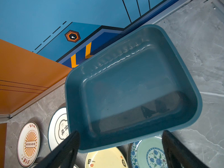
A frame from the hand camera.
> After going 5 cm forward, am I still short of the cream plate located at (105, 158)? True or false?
True
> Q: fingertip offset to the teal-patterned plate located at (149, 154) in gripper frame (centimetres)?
Right by 8.0 cm, down by 19.3 cm and forward by 8.3 cm
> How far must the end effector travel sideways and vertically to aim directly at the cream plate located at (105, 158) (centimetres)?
Left by 4.5 cm and down by 25.1 cm
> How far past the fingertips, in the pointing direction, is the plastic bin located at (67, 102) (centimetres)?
Approx. 19.1 cm
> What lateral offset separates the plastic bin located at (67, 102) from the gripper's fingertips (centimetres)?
Left by 17.2 cm
